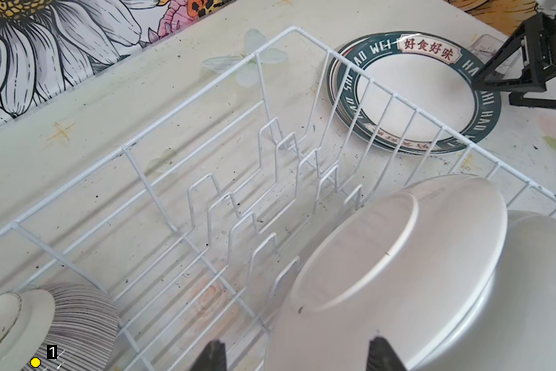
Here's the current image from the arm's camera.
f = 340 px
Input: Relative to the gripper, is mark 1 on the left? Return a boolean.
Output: true
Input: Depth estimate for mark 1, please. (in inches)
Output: approx. 8.9 inches
